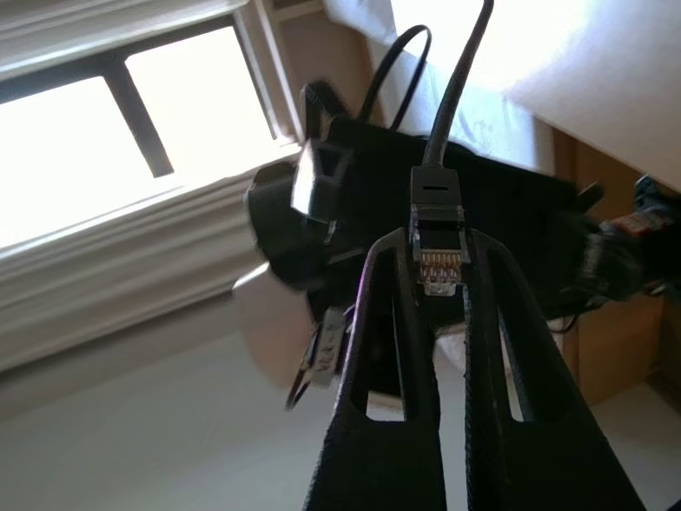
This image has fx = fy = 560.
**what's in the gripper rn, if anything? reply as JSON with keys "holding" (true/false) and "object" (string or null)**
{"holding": true, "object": "clear network-style plug on a dark cable"}

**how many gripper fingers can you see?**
There are two gripper fingers in view.

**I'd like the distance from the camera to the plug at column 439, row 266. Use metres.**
0.12 metres

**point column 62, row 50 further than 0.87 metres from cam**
yep

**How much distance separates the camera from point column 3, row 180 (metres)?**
2.36 metres

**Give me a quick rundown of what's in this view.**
Two black gripper fingers are closed on a clear network-style plug on a dark cable. Behind them is a blurry black object with some cables, in front of a pale wall and brown panels. A bright window with a light-coloured frame is at the upper left, and the view is tilted.

